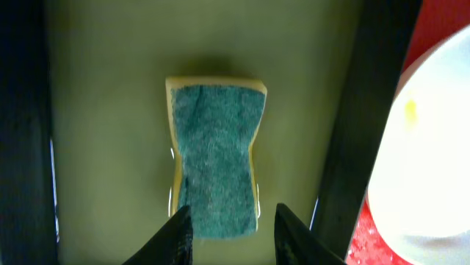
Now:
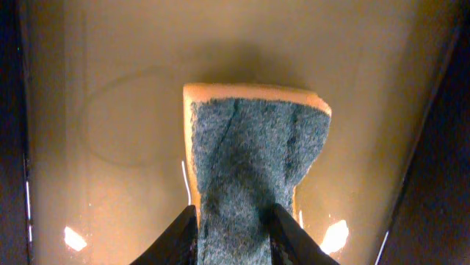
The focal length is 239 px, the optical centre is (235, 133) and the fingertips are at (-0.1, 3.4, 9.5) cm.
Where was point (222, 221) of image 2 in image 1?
[197, 172]
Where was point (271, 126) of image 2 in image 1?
[225, 103]
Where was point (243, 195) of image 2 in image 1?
[209, 151]
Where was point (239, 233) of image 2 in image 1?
[208, 179]
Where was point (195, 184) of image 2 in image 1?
[177, 147]
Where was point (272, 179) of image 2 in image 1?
[229, 139]
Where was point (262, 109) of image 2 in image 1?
[218, 91]
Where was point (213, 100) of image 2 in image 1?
[185, 87]
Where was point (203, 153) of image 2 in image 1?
[181, 123]
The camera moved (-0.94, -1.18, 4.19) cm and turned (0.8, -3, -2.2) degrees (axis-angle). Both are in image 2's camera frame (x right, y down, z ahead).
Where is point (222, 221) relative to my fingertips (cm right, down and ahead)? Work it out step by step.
In image 1: (197, 172)
Lens distortion: small
Without the rotation = (197, 172) rotated by (-0.8, 3, 2.2) degrees = (208, 174)
Disparity in y = 174 - 221 = -47 px
Pixels from centre = 174 - 133 = 41 px
Depth = (focal length · move down - pixels from centre · move ahead) / disparity = (239 · (-1.18) - 41 · 4.19) / (-47) = (-282.02 - 171.79) / (-47) = -453.81 / (-47) = 9.7 cm
Right of the camera = (x - centre x) · depth / focal length = (222 - 235) · 9.7 / 239 = -0.5 cm
Down from the camera = (y - centre y) · depth / focal length = (221 - 133) · 9.7 / 239 = 3.6 cm
Offset = (right, down, depth) - fingertips = (-0.5, 3.6, 9.7) - (-0.1, 3.4, 9.5) = (-0.4, 0.2, 0.2) cm
Between the fingers? yes
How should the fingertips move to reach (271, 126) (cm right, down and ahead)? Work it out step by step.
In image 1: (225, 103)
Lens distortion: small
Without the rotation = (225, 103) rotated by (-0.8, 3, 2.2) degrees = (239, 106)
Disparity in x = 239 - 271 = -32 px
Pixels from centre = 239 - 235 = 4 px
Depth = (focal length · move right - pixels from centre · move ahead) / disparity = (239 · (-0.94) - 4 · 4.19) / (-32) = (-224.66 - 16.76) / (-32) = -241.42 / (-32) = 7.5 cm
Right of the camera = (x - centre x) · depth / focal length = (271 - 235) · 7.5 / 239 = 1.1 cm
Down from the camera = (y - centre y) · depth / focal length = (126 - 133) · 7.5 / 239 = -0.2 cm
Offset = (right, down, depth) - fingertips = (1.1, -0.2, 7.5) - (-0.1, 3.4, 9.5) = (1.2, -3.6, -2.0) cm
Between the fingers? no
